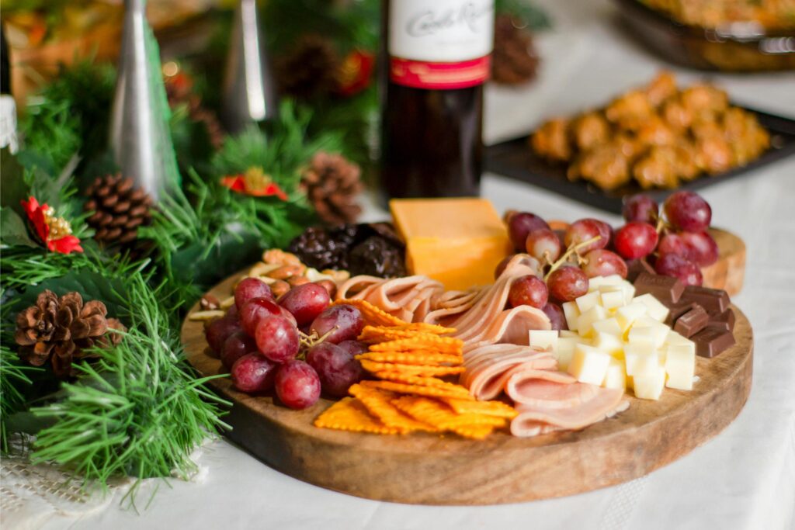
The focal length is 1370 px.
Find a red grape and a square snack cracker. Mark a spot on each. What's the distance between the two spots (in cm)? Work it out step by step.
Red grape: pixel (335, 368), depth ≈ 72.7 cm
Square snack cracker: pixel (442, 413), depth ≈ 69.8 cm
Difference in the image plane ≈ 6.0 cm
Depth difference = 72.7 − 69.8 = 2.9 cm
Straight-line distance = √(difference in the image plane² + depth difference²) = √(6.0² + 2.9²) = 6.7 cm
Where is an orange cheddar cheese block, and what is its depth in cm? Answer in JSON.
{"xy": [452, 238], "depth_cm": 87.8}
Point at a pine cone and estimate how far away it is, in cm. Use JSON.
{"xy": [63, 330], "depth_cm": 73.4}
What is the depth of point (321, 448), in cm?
70.1
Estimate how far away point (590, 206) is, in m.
1.097
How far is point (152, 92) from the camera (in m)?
0.875
